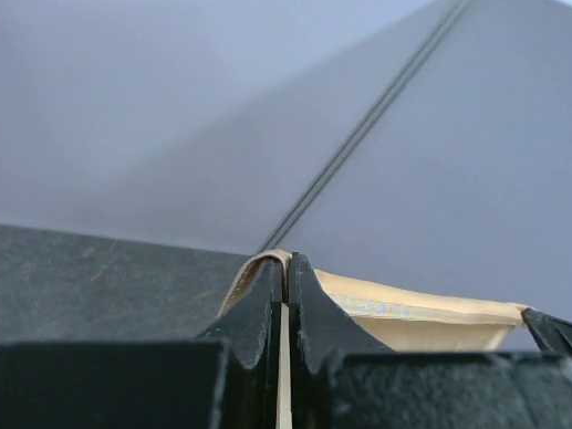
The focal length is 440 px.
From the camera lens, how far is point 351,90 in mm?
980

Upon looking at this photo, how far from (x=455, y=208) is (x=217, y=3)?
0.62m

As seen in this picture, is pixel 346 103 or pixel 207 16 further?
pixel 346 103

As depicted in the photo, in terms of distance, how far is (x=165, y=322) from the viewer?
81.0 cm

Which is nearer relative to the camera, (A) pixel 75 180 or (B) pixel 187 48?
(B) pixel 187 48

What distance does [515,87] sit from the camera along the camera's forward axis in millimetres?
898

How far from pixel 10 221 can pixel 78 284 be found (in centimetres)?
16.7

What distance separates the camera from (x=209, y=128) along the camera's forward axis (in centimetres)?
87.2

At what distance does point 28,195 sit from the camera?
77.9 cm

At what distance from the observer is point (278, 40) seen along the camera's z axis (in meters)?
0.81

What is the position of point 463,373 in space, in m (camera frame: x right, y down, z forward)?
(0.014, 0.012, 0.033)

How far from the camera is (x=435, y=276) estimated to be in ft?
3.07

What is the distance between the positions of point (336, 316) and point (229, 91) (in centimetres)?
79.3

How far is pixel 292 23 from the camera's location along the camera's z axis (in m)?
0.80

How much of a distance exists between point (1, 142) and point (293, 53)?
1.749 feet

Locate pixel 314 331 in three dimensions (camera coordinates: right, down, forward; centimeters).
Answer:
(0.6, 2.3, 8.6)

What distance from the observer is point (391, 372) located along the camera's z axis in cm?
3.3

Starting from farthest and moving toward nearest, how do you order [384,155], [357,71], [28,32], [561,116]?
1. [384,155]
2. [357,71]
3. [561,116]
4. [28,32]

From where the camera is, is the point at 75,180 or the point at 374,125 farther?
the point at 374,125

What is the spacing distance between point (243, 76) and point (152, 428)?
847 millimetres

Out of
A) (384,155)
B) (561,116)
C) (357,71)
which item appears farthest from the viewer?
(384,155)

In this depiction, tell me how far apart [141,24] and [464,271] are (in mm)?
761

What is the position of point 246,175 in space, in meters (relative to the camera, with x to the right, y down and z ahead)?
(-0.093, -0.092, 1.015)
